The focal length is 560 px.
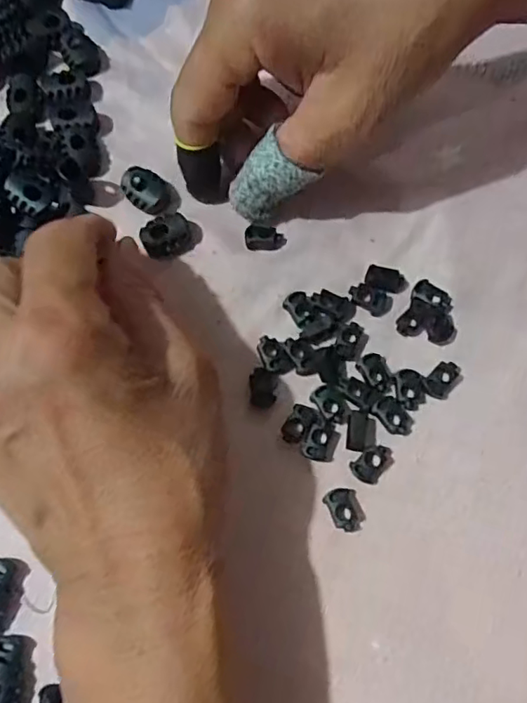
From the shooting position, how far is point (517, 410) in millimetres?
229

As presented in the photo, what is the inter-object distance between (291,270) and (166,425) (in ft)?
0.357

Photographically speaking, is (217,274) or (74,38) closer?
(217,274)

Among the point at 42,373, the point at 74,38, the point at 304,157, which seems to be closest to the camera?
the point at 42,373

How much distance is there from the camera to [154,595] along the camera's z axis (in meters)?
0.154

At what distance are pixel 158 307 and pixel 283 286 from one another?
0.070 m

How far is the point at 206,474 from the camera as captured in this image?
6.53 inches

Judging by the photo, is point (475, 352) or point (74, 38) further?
point (74, 38)

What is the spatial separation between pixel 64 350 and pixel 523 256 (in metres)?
0.195

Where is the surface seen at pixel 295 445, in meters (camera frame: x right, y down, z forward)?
(0.012, 0.038, 0.225)

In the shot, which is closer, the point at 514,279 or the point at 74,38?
the point at 514,279

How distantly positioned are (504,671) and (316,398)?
117 mm

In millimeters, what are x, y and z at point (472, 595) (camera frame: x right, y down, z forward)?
(77, 90, 209)

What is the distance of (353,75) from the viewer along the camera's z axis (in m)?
0.190

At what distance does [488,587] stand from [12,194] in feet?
0.810

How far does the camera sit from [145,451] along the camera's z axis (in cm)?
15.9

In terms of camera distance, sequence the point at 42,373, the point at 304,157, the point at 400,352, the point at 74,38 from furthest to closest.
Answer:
the point at 74,38, the point at 400,352, the point at 304,157, the point at 42,373

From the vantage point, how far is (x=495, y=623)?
206 mm

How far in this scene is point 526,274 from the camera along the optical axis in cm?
24.3

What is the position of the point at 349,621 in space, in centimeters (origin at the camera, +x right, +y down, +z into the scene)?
(3.2, 9.9, 20.6)

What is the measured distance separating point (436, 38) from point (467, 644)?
0.208m

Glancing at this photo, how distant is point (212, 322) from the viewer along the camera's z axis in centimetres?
24.2

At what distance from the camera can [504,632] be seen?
20.6 cm
